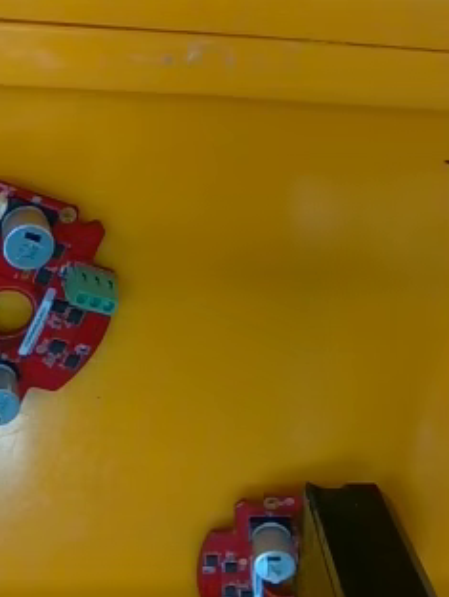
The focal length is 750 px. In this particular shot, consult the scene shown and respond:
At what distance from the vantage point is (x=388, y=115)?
258mm

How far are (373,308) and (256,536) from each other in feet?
0.345

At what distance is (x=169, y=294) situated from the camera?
0.278m

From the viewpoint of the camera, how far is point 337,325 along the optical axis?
0.297 metres

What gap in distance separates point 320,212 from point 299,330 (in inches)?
1.91

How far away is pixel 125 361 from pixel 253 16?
0.504 ft

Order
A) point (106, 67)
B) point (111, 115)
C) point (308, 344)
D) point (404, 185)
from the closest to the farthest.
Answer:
point (106, 67) < point (111, 115) < point (404, 185) < point (308, 344)

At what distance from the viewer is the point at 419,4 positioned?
17.8cm

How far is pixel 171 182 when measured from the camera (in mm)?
256

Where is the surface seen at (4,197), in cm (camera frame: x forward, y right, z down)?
(23.3, -7.0, -3.2)

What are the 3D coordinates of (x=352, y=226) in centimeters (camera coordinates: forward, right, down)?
(27.7, 4.6, -2.7)

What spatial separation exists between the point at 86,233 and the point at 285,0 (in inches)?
4.50

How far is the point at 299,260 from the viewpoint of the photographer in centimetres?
28.0

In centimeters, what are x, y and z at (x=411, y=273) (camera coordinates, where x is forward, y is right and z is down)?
(29.2, 6.9, -1.0)

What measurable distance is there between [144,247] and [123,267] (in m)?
0.011

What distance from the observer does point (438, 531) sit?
0.358 m

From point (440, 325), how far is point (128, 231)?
0.418 feet

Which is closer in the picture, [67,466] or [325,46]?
[325,46]

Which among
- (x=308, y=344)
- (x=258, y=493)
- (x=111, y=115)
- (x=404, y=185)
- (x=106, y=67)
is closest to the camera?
(x=106, y=67)

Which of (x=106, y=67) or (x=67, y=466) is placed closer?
(x=106, y=67)

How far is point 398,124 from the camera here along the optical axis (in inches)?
10.27

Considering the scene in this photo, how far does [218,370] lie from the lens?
0.977 ft
